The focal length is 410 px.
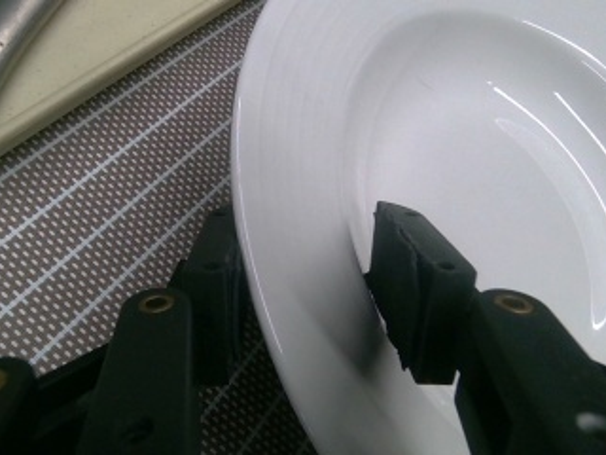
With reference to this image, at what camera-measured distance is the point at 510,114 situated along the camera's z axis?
0.557 feet

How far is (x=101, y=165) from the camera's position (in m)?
0.108

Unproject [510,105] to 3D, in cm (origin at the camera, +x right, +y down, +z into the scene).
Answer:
(8.3, -4.9, 16.9)

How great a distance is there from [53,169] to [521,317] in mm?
109

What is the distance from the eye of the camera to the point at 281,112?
95mm

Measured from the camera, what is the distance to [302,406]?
7.5cm

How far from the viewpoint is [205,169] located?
0.120 metres

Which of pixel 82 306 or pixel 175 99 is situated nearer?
pixel 82 306

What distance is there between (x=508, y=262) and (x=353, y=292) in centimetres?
8.8

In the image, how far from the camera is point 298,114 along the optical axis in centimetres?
9.8

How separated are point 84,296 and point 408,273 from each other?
7.5cm

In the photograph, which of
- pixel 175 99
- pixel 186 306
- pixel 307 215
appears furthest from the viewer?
pixel 175 99

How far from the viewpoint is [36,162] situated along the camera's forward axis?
0.101 meters

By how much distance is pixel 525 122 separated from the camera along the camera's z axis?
17.2cm

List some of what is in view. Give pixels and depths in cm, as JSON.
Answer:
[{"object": "plate", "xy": [463, 143], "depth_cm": 15.6}]

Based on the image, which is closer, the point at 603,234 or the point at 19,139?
the point at 19,139

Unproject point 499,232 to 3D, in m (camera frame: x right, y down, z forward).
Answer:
(0.070, 0.002, 0.153)

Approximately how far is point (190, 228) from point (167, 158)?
2.2 centimetres
